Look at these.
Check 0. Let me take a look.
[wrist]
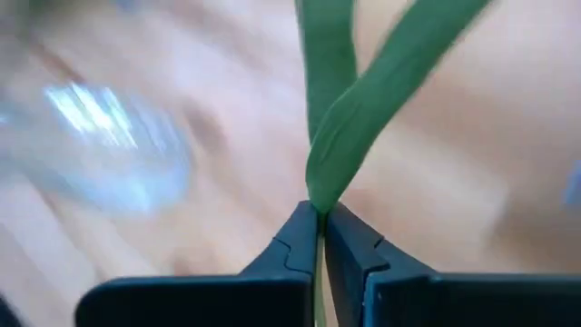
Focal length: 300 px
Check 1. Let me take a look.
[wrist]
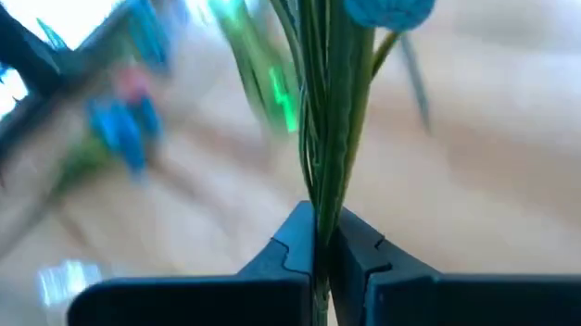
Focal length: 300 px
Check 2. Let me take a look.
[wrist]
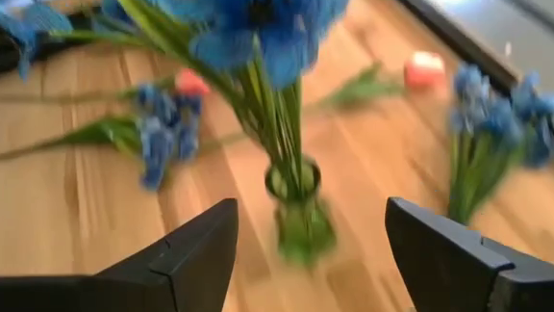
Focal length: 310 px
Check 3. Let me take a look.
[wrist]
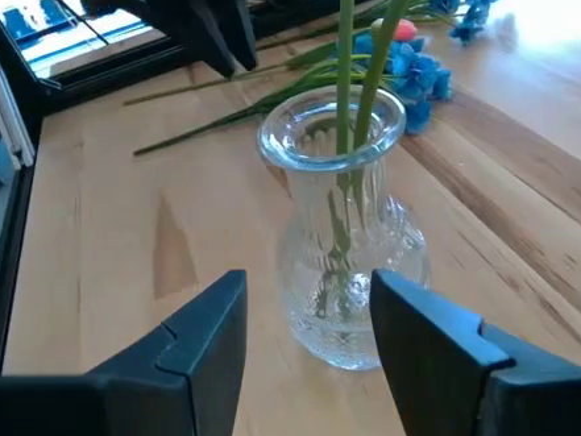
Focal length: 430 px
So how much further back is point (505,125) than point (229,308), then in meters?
0.261 m.
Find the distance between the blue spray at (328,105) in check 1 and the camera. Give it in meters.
0.075 m from the camera.
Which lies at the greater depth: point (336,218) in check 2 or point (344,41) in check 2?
Point (344,41) in check 2, by depth.
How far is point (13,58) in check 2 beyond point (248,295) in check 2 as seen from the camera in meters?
That's about 0.206 m.
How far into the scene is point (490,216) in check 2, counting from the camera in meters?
It's 0.294 m away.
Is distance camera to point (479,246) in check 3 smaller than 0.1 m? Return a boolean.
False
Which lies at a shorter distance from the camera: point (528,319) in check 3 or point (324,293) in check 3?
That would be point (324,293) in check 3.
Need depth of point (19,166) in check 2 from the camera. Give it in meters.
Point (19,166) in check 2 sits about 0.405 m away.
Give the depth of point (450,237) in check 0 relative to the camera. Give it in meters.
Depth: 0.183 m.
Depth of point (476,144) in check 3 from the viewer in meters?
Its depth is about 0.331 m.
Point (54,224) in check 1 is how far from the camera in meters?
0.370 m from the camera.
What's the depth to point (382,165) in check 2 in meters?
0.337 m from the camera.
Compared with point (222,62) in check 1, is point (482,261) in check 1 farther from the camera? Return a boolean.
False
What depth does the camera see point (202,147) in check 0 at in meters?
It's 0.252 m away.
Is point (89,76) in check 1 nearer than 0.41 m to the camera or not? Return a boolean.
False
